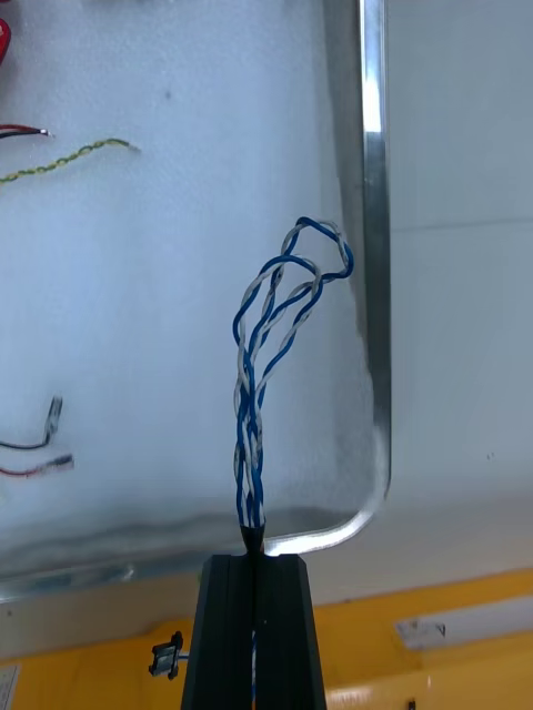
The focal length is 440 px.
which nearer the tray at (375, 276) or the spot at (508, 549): the tray at (375, 276)
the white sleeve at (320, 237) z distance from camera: no white sleeve visible
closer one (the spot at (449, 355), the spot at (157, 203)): the spot at (157, 203)
